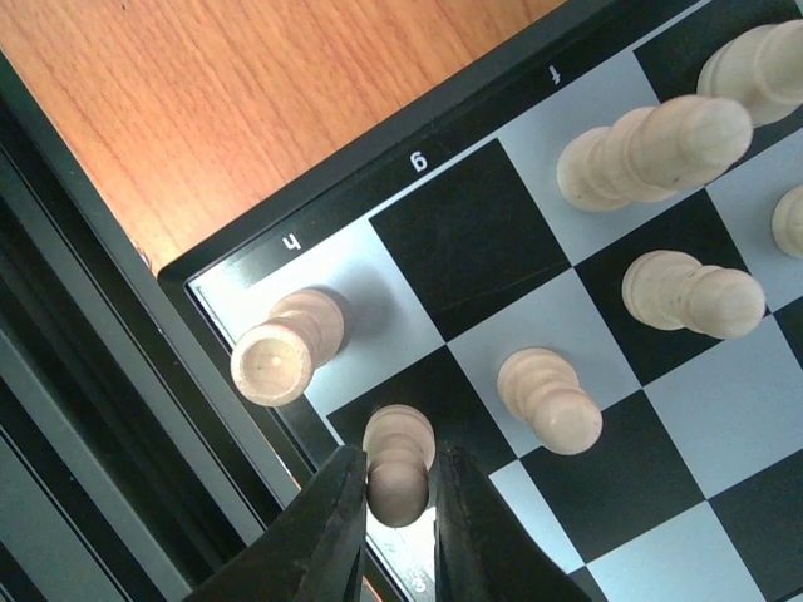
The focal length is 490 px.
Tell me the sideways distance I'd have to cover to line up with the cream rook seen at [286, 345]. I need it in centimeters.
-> Left 1.9 centimeters
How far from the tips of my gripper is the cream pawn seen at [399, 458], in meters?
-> 0.004 meters
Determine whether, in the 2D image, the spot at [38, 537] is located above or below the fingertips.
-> Below
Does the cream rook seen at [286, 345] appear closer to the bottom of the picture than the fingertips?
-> No
